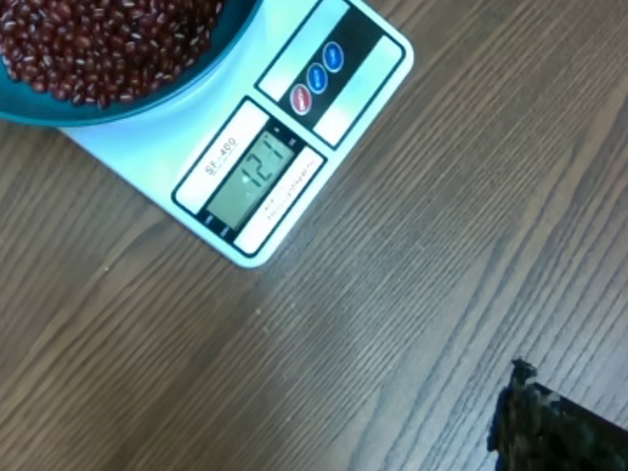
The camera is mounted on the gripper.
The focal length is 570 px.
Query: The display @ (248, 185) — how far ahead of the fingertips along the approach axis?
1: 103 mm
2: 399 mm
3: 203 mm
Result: 3
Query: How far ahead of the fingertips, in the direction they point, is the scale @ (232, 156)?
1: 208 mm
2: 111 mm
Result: 1
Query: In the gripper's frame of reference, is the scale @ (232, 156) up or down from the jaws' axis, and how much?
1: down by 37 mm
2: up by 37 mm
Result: 1
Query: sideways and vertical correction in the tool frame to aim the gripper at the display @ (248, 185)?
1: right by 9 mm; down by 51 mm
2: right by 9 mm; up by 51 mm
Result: 1
